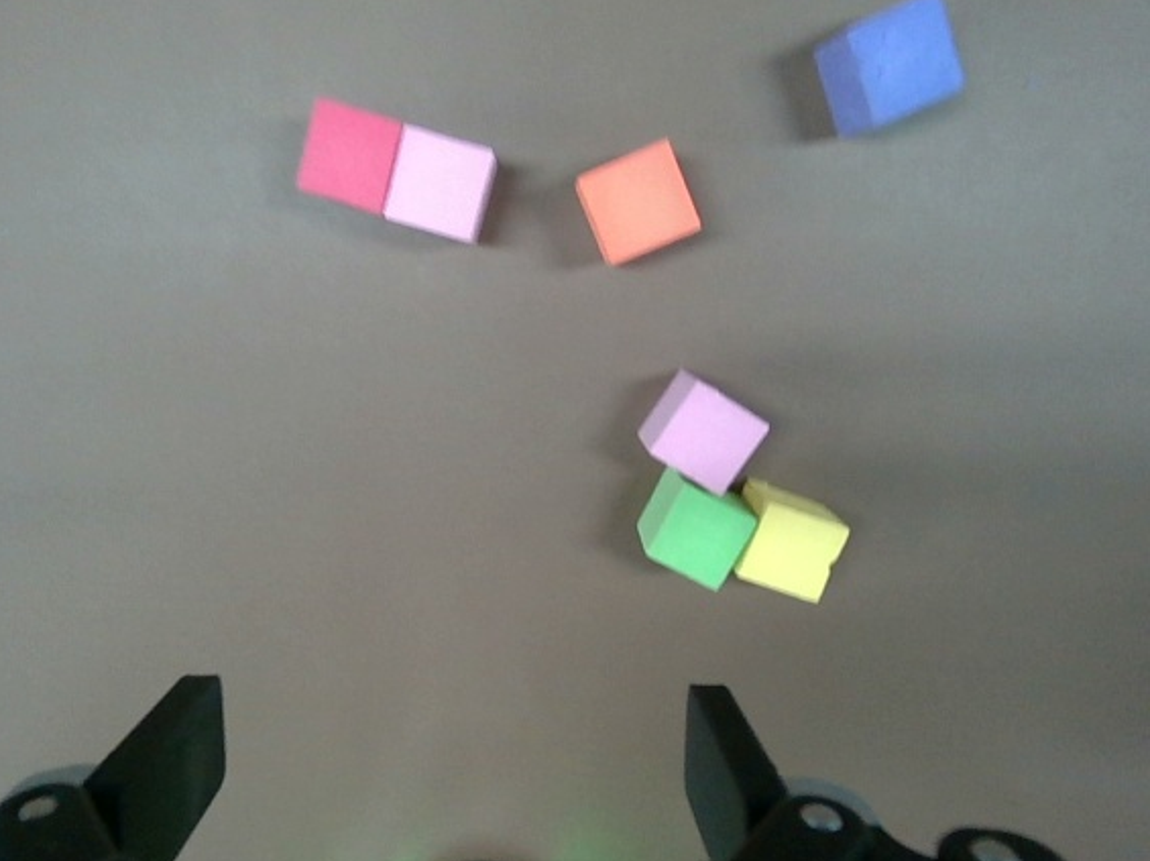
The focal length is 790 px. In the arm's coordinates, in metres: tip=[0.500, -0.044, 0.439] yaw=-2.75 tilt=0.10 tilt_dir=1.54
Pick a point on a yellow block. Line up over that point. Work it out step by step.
Yellow block: pixel (798, 538)
Spot straight below the gripper: (516, 402)
Offset right in the picture ~ 0.198 m
Offset up in the picture ~ -0.089 m
Picture right, in the arm's axes = (cos(yaw), sin(yaw)) = (cos(-2.75), sin(-2.75)) = (-0.924, -0.382)
Picture up, in the arm's axes = (-sin(yaw), cos(yaw)) = (0.382, -0.924)
Move = offset right * picture right + offset up * picture up = 0.198 * (-0.924, -0.382) + (-0.089) * (0.382, -0.924) = (-0.217, 0.007) m
New position = tip + move = (0.500, -0.044) + (-0.217, 0.007) = (0.283, -0.037) m
Length of the move = sqrt((-0.217)**2 + 0.007**2) = 0.217 m
Already lined up (within 0.02 m)? 0.217 >= 0.02, so no
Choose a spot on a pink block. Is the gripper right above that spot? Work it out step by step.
Pink block: pixel (699, 432)
Spot straight below the gripper: (516, 402)
Offset right in the picture ~ 0.127 m
Offset up in the picture ~ -0.013 m
Picture right, in the arm's axes = (cos(yaw), sin(yaw)) = (cos(-2.75), sin(-2.75)) = (-0.924, -0.382)
Picture up, in the arm's axes = (-sin(yaw), cos(yaw)) = (0.382, -0.924)
Move = offset right * picture right + offset up * picture up = 0.127 * (-0.924, -0.382) + (-0.013) * (0.382, -0.924) = (-0.122, -0.037) m
New position = tip + move = (0.500, -0.044) + (-0.122, -0.037) = (0.378, -0.081) m
Length of the move = sqrt((-0.122)**2 + (-0.037)**2) = 0.127 m
Lined up (within 0.02 m)? 0.127 >= 0.02, so no
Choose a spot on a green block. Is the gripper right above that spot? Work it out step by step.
Green block: pixel (695, 530)
Spot straight below the gripper: (516, 402)
Offset right in the picture ~ 0.126 m
Offset up in the picture ~ -0.085 m
Picture right, in the arm's axes = (cos(yaw), sin(yaw)) = (cos(-2.75), sin(-2.75)) = (-0.924, -0.382)
Picture up, in the arm's axes = (-sin(yaw), cos(yaw)) = (0.382, -0.924)
Move = offset right * picture right + offset up * picture up = 0.126 * (-0.924, -0.382) + (-0.085) * (0.382, -0.924) = (-0.149, 0.030) m
New position = tip + move = (0.500, -0.044) + (-0.149, 0.030) = (0.351, -0.014) m
Length of the move = sqrt((-0.149)**2 + 0.030**2) = 0.152 m
Lined up (within 0.02 m)? 0.152 >= 0.02, so no
